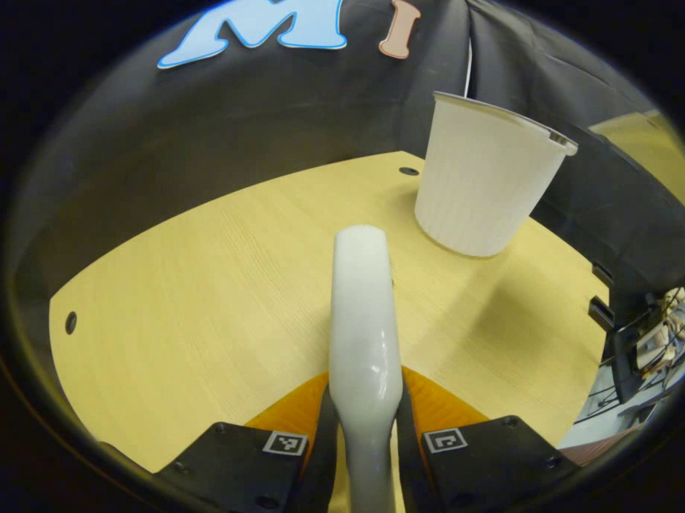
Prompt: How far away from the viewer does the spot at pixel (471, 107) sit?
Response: That's 20.4 cm.

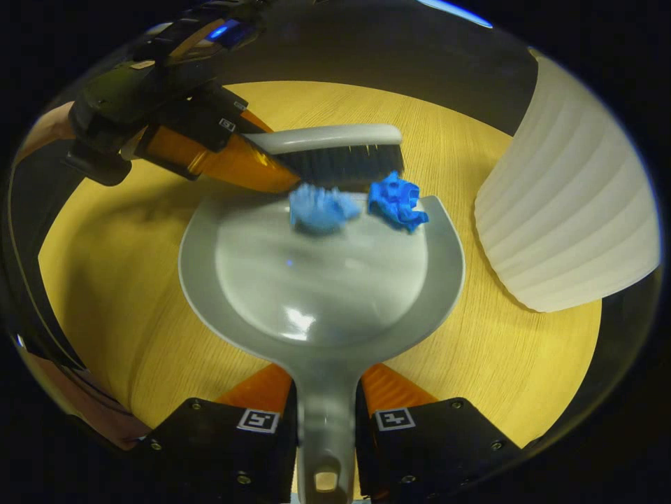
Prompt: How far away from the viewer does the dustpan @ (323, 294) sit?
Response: That's 17.1 cm.

